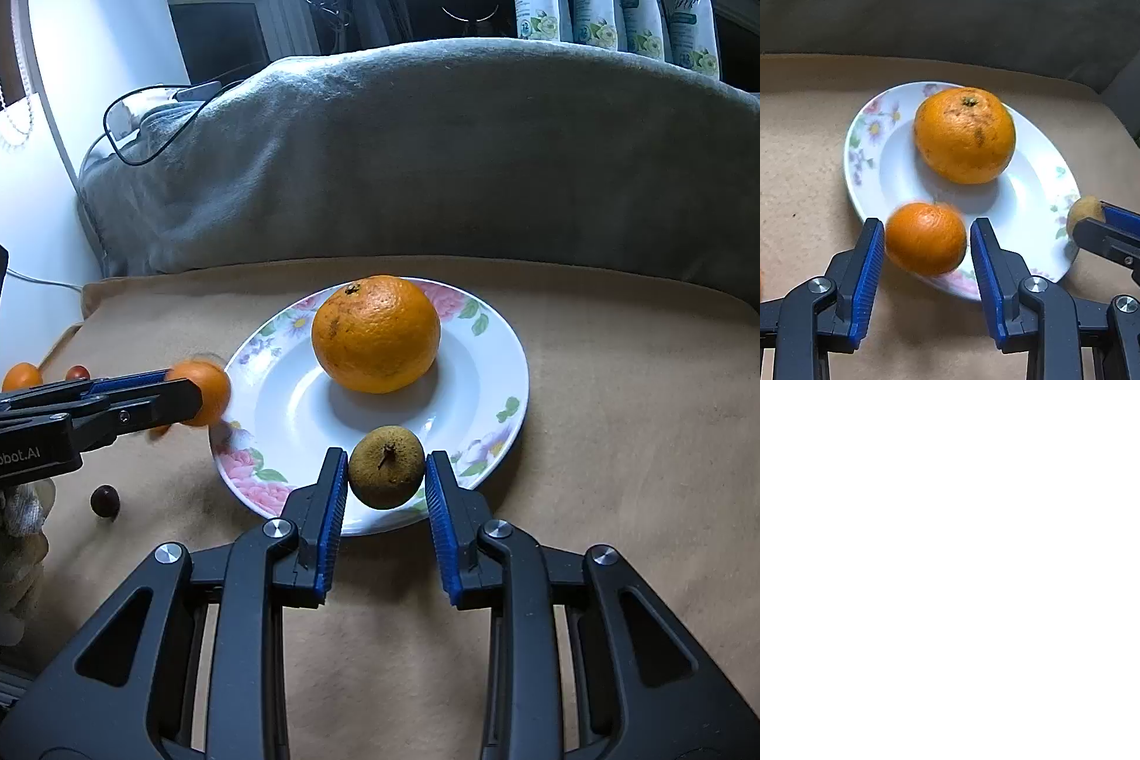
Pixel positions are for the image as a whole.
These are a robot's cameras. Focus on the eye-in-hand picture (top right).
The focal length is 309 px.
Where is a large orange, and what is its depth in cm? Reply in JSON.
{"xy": [963, 135], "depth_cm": 18.9}
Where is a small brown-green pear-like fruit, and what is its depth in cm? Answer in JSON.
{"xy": [1082, 212], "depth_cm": 16.6}
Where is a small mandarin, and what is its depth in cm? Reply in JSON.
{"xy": [926, 240], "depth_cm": 11.1}
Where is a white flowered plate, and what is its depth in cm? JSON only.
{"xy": [859, 165], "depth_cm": 18.1}
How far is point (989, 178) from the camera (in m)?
0.21
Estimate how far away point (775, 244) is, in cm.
15.5
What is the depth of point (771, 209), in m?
0.17
